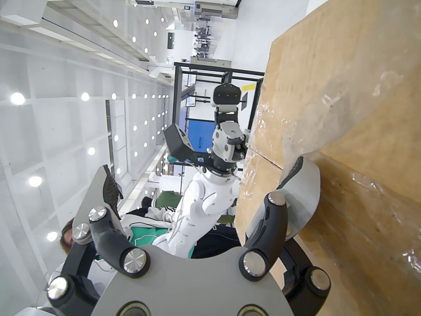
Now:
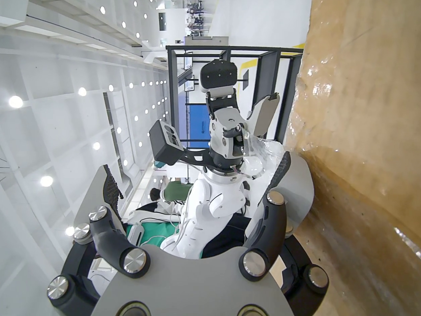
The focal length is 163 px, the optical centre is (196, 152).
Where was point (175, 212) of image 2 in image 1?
[166, 218]
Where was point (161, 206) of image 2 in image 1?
[152, 211]
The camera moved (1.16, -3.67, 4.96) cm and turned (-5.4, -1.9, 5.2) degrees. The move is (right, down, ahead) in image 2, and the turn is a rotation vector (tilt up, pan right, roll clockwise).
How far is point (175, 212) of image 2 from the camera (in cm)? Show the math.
In image 1: (166, 218)
Lens distortion: small
With the camera's turn undone = (166, 218) rotated by (5.4, 1.9, -5.2) degrees = (178, 203)
Parallax in y = 203 − 212 = -9 px, too small to triangulate
Estimated depth ≈ 98.3 cm
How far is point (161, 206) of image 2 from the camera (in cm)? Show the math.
In image 1: (152, 211)
Lens distortion: small
With the camera's turn undone = (152, 211) rotated by (5.4, 1.9, -5.2) degrees = (164, 197)
Parallax in y = 197 − 206 = -9 px, too small to triangulate
Estimated depth ≈ 100.1 cm
